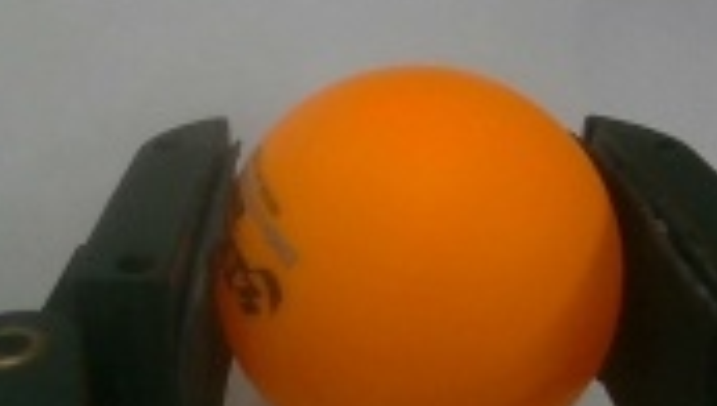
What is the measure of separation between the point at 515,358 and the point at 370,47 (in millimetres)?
104

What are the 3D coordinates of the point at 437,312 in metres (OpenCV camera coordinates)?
(0.006, 0.008, 0.065)

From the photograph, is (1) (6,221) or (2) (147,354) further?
(1) (6,221)

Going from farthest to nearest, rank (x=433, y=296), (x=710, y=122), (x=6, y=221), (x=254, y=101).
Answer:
1. (x=710, y=122)
2. (x=254, y=101)
3. (x=6, y=221)
4. (x=433, y=296)

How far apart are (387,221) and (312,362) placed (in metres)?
0.01

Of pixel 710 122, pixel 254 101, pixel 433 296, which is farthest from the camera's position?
pixel 710 122

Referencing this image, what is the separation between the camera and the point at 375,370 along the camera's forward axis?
0.221 ft

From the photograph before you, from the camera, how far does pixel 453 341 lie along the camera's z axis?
0.216 ft

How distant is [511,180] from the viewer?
68 mm

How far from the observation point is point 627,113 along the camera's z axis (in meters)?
0.17

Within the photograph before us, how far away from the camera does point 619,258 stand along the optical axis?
0.264 feet

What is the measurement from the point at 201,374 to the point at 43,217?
63 mm

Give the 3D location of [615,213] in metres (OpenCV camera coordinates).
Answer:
(0.023, 0.001, 0.084)

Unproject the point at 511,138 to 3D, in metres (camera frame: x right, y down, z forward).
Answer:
(0.012, -0.005, 0.071)

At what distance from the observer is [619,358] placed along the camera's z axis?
86 millimetres

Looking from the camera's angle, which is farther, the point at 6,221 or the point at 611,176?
the point at 6,221

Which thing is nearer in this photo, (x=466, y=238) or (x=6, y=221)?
(x=466, y=238)

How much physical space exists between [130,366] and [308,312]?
0.02 metres

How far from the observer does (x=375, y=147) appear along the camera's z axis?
0.07 meters

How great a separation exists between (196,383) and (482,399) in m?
0.02

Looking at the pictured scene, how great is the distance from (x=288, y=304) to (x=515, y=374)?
0.059 feet

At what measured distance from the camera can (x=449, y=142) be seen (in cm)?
6.8

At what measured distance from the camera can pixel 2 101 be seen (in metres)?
0.14
